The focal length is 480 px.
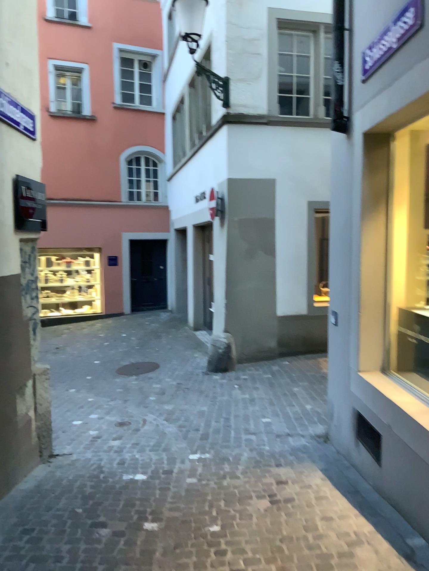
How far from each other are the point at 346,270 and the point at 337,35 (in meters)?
1.78

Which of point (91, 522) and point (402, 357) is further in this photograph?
point (402, 357)

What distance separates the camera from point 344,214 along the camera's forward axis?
370cm

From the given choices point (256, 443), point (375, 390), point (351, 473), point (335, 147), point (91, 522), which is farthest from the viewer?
point (256, 443)

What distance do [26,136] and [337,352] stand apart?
2982 millimetres

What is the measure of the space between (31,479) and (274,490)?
1732mm

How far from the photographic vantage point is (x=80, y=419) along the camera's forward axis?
495 centimetres

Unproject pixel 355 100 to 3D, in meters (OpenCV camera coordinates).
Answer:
(0.99, -1.25, 3.35)

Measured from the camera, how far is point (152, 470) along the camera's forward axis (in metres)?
3.66

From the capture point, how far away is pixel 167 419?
4980 millimetres

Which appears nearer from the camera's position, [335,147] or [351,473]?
[351,473]

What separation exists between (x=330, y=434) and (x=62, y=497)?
2.22 meters

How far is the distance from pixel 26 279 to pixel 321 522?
2761 mm

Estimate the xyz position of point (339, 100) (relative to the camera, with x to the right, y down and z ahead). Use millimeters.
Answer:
(960, -1365, 3645)

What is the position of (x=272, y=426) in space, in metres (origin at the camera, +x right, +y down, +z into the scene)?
(0.57, 1.42, 4.63)

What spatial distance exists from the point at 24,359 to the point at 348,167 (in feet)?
9.24

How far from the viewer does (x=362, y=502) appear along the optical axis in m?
2.92

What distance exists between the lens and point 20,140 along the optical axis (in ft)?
11.8

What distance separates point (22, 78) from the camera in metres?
3.45

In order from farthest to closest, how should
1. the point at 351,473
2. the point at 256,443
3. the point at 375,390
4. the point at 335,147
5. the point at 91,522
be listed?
1. the point at 256,443
2. the point at 335,147
3. the point at 351,473
4. the point at 375,390
5. the point at 91,522

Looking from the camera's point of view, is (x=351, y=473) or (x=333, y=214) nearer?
(x=351, y=473)

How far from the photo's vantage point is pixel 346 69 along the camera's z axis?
142 inches

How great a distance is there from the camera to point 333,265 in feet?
13.0
